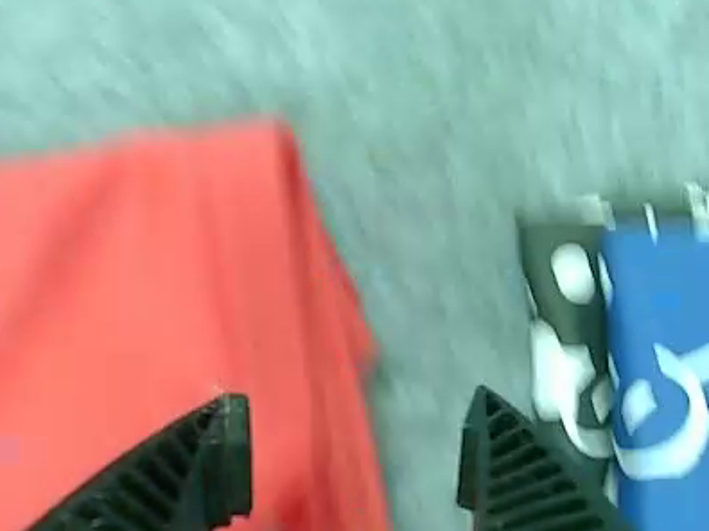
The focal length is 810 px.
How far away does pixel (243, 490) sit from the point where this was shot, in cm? Roughly 11.9 cm from the viewpoint.
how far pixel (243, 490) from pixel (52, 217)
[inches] Straight line: 4.0 in.
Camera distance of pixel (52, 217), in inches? 7.6 in.
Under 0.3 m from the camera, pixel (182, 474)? Yes.
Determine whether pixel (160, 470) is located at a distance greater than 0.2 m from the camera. No.
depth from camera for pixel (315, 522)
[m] Somewhere near 0.205 m.
